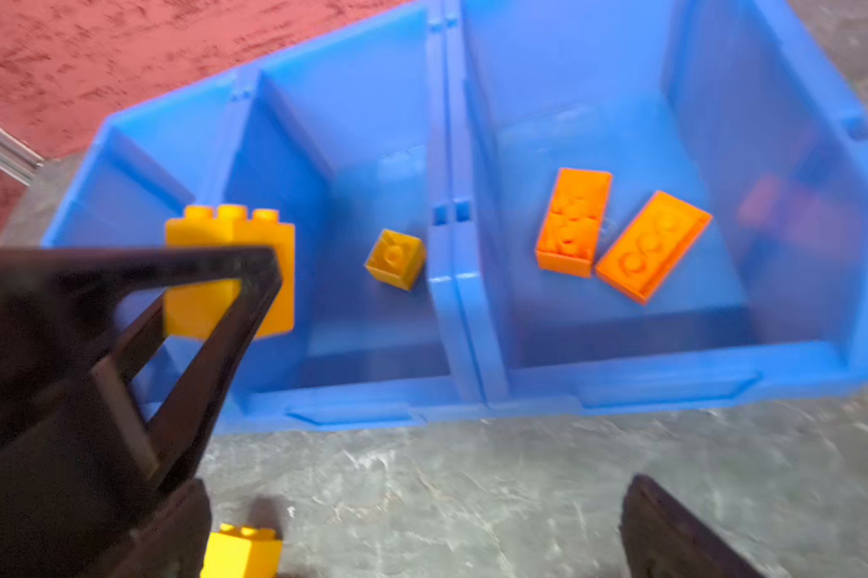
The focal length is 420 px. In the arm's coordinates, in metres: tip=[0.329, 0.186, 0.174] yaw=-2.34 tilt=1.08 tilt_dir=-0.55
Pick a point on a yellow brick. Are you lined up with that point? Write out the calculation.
Yellow brick: at (243, 551)
Where the gripper would land, going straight down: (527, 532)
Error right in the picture ≈ -0.151 m
Error up in the picture ≈ -0.006 m
Picture right, in the arm's axes = (cos(yaw), sin(yaw)) = (cos(-2.34), sin(-2.34)) = (-0.696, -0.718)
Picture up, in the arm's axes = (-sin(yaw), cos(yaw)) = (0.718, -0.696)
Move = error right × picture right + error up × picture up = -0.151 × (-0.696, -0.718) + (-0.006) × (0.718, -0.696) = (0.101, 0.113) m
Goal = tip + move = (0.329, 0.186) + (0.101, 0.113) = (0.430, 0.299) m
Distance to move = √(0.101² + 0.113²) = 0.152 m
Lined up (within 0.02 m)? 0.152 ≥ 0.02, so no
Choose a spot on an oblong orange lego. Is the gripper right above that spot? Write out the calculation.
Oblong orange lego: at (670, 223)
Where the gripper would land, going straight down: (527, 532)
Error right in the picture ≈ 0.111 m
Error up in the picture ≈ 0.146 m
Picture right, in the arm's axes = (cos(yaw), sin(yaw)) = (cos(-2.34), sin(-2.34)) = (-0.696, -0.718)
Picture up, in the arm's axes = (-sin(yaw), cos(yaw)) = (0.718, -0.696)
Move = error right × picture right + error up × picture up = 0.111 × (-0.696, -0.718) + 0.146 × (0.718, -0.696) = (0.028, -0.181) m
Goal = tip + move = (0.329, 0.186) + (0.028, -0.181) = (0.357, 0.005) m
Distance to move = √(0.028² + (-0.181)²) = 0.183 m
Lined up (within 0.02 m)? 0.183 ≥ 0.02, so no
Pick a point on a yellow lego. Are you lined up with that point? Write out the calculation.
Yellow lego: at (398, 255)
Where the gripper would land, going straight down: (527, 532)
Error right in the picture ≈ -0.061 m
Error up in the picture ≈ 0.162 m
Picture right, in the arm's axes = (cos(yaw), sin(yaw)) = (cos(-2.34), sin(-2.34)) = (-0.696, -0.718)
Picture up, in the arm's axes = (-sin(yaw), cos(yaw)) = (0.718, -0.696)
Move = error right × picture right + error up × picture up = -0.061 × (-0.696, -0.718) + 0.162 × (0.718, -0.696) = (0.159, -0.069) m
Goal = tip + move = (0.329, 0.186) + (0.159, -0.069) = (0.488, 0.117) m
Distance to move = √(0.159² + (-0.069)²) = 0.173 m
Lined up (within 0.02 m)? 0.173 ≥ 0.02, so no
